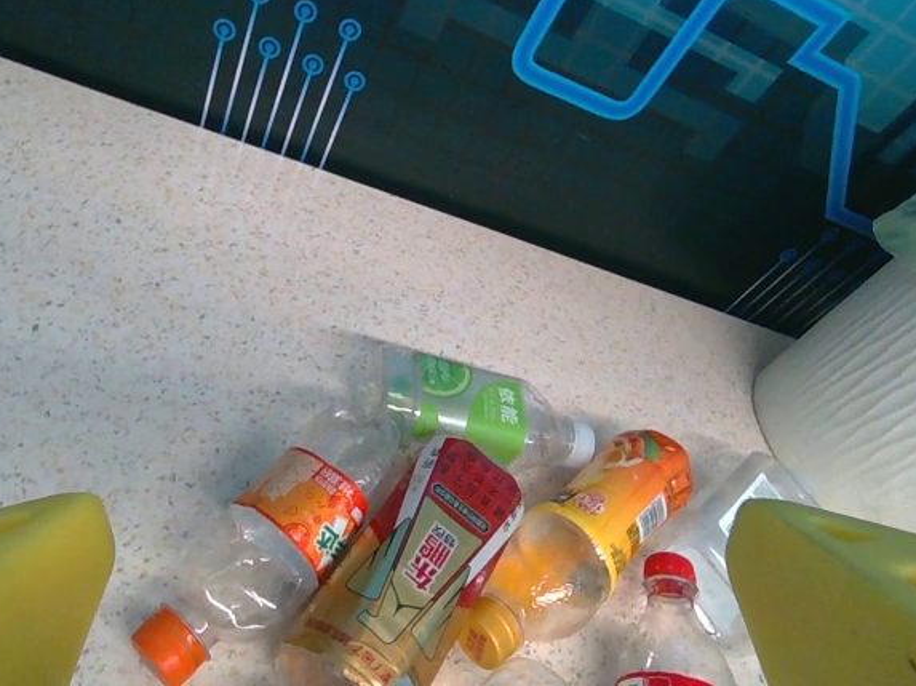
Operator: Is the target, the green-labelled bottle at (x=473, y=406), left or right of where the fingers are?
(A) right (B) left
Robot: A
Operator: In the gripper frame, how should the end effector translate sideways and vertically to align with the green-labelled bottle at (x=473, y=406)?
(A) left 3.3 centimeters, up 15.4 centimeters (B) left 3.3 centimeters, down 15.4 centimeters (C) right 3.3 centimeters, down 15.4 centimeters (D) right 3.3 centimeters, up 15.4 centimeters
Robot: C
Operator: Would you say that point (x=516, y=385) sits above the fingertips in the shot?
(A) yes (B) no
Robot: A
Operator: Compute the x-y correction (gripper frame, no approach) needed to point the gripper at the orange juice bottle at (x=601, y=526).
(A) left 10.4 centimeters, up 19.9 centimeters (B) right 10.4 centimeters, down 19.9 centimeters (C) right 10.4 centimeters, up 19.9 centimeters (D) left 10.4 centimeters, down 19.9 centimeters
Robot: B
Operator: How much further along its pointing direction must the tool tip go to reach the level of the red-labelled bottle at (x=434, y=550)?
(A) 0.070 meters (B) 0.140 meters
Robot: B
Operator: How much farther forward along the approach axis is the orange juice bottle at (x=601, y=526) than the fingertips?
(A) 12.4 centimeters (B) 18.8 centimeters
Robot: B
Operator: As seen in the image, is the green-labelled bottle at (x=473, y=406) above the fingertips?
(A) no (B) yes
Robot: B
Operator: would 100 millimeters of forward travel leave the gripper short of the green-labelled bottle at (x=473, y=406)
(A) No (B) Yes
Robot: B
